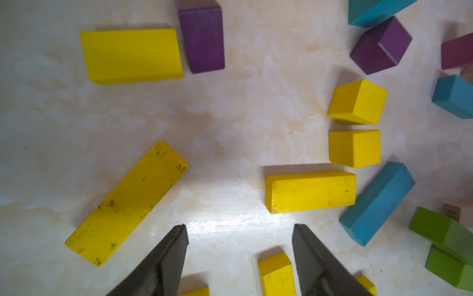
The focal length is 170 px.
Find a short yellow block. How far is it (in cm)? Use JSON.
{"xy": [319, 190], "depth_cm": 15.4}
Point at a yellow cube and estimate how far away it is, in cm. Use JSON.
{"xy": [357, 106], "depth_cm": 14.1}
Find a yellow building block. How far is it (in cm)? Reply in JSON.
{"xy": [99, 236], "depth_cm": 11.7}
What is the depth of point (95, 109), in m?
0.124
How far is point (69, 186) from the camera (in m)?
0.123
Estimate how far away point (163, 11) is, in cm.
13.0
